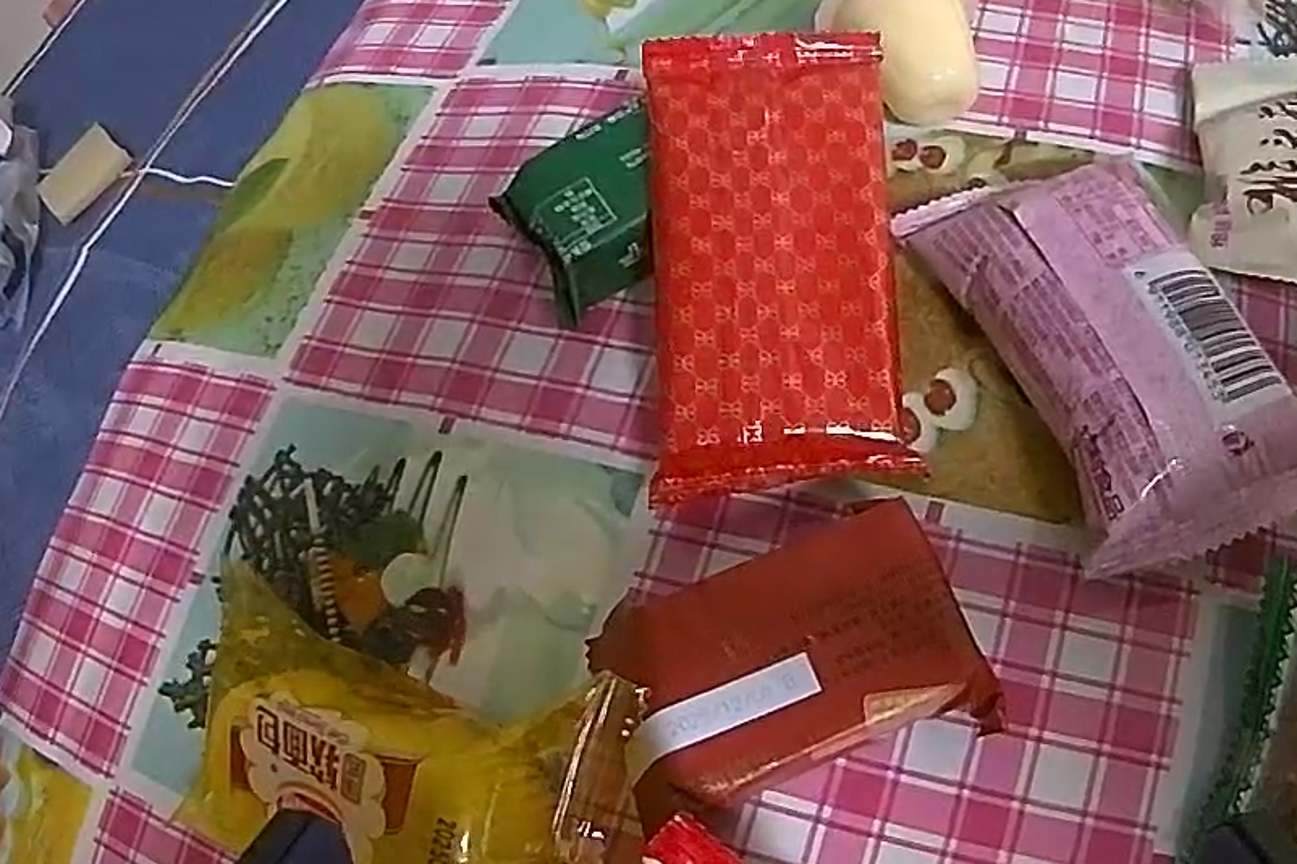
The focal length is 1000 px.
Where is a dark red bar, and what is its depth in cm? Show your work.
Location: (806, 672)
Opposite edges: (646, 714), (959, 609)
Size in pixels = sqrt((959 - 646)^2 + (714 - 609)^2) = 330 px
Real size: about 6.2 cm
Distance from the camera = focal length * real size / size in pixels = 1000 * 6.2 / 330 = 18.8 cm
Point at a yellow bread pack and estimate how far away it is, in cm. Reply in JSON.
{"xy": [401, 777], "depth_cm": 16.0}
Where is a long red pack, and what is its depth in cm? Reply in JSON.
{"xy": [773, 267], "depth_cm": 22.0}
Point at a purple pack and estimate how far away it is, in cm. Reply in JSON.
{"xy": [1129, 364], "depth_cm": 18.5}
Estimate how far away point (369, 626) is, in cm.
22.8
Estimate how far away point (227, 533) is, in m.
0.243
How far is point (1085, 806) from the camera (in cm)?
19.0
